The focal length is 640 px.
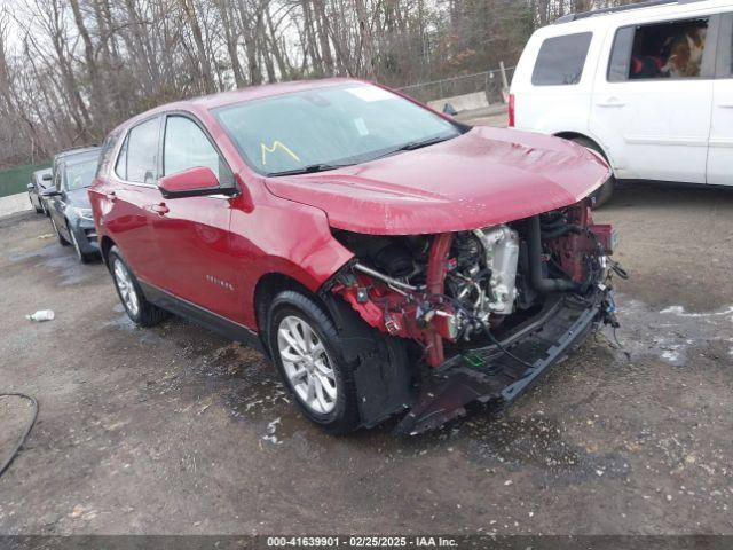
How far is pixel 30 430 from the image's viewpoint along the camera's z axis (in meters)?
4.20

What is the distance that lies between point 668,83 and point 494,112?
17.6 m

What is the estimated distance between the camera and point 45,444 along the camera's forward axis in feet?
13.1

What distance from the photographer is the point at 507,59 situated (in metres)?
31.0

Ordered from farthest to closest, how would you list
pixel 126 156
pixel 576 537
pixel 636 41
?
pixel 636 41 > pixel 126 156 > pixel 576 537

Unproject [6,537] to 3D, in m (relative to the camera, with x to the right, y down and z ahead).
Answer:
(-1.79, 1.30, 3.15)

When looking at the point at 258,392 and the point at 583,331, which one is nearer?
the point at 583,331

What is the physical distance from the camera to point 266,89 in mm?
4414

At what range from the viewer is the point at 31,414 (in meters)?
4.45

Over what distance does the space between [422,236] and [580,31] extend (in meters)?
4.80

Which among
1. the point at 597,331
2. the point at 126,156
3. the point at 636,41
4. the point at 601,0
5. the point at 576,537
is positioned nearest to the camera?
the point at 576,537

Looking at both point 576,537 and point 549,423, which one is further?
point 549,423

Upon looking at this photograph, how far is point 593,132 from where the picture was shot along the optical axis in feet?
21.6

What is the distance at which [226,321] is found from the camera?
401 centimetres

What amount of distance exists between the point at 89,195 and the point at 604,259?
182 inches

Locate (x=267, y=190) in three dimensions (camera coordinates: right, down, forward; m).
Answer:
(-0.53, -0.45, 3.37)

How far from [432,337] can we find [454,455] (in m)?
0.67

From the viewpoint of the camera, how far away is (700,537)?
2.42 meters

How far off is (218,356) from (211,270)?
1136 millimetres

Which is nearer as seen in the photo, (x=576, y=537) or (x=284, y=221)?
(x=576, y=537)

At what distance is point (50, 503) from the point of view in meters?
3.36

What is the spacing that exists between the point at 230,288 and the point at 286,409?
81 cm

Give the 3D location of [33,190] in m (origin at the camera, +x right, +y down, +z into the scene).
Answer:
(-8.63, -2.18, 16.48)
